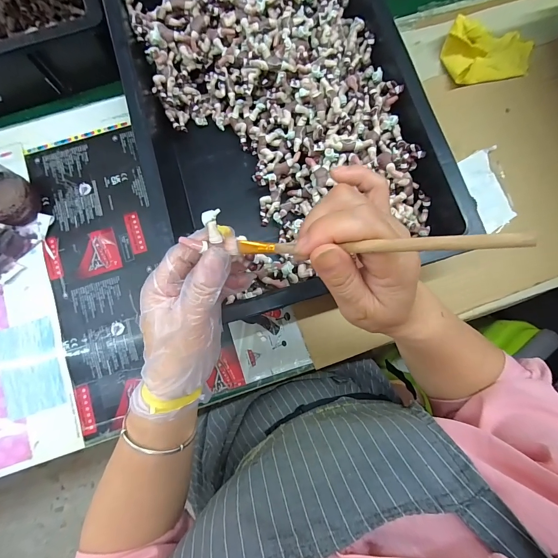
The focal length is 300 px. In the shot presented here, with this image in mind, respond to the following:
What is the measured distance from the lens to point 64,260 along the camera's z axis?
1.271ft

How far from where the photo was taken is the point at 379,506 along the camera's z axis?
0.654ft

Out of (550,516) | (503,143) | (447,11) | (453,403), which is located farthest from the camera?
(447,11)

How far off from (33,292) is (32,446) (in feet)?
0.592

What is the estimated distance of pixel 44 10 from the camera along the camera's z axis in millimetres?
387

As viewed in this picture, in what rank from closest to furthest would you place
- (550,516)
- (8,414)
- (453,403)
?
(550,516)
(453,403)
(8,414)

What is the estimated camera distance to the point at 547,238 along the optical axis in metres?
0.385

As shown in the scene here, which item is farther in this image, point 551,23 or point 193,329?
point 551,23

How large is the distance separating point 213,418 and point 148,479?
180mm

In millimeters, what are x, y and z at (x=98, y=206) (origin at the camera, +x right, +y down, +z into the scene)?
(-239, -96, 399)

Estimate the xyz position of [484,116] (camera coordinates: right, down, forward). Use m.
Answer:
(0.289, -0.229, 0.419)

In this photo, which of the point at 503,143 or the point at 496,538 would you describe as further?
the point at 503,143

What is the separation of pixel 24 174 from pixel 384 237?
48.8 cm

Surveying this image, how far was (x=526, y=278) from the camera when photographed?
1.246ft

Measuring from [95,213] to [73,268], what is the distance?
0.078 metres

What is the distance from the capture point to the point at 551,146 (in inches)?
15.52

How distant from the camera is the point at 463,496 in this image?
18.3 centimetres

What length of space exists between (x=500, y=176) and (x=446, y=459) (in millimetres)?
371

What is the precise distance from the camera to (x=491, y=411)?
25.3 centimetres

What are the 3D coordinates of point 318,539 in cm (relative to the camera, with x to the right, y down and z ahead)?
(2.6, 16.7, 19.4)

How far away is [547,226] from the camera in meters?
0.384

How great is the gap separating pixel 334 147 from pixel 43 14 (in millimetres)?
422

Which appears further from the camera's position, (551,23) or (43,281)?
(551,23)
